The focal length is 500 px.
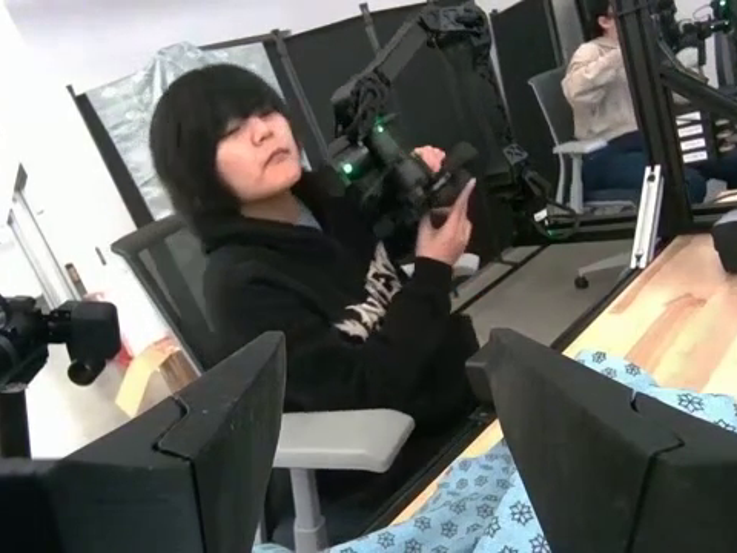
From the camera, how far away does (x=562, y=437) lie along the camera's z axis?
7.6cm

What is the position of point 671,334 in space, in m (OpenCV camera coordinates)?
(0.312, 0.059, 0.524)

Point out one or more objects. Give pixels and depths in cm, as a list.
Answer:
- person (309, 309): 59.3 cm

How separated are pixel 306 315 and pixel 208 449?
1.718ft

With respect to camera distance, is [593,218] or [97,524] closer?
[97,524]

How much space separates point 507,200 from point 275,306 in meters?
0.523

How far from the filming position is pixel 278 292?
0.591 m

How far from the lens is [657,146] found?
717 mm

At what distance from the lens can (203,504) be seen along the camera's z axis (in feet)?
0.210

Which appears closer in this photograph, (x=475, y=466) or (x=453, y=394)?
(x=475, y=466)

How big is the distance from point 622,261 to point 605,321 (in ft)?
0.586

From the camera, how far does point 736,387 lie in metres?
0.426

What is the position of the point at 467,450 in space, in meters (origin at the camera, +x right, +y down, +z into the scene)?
(0.090, 0.160, 0.462)

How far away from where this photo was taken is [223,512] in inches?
2.80

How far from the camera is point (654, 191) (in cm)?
72.4

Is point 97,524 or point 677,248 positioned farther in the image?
point 677,248

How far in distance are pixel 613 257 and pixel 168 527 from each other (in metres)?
0.809

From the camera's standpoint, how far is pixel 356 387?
556mm
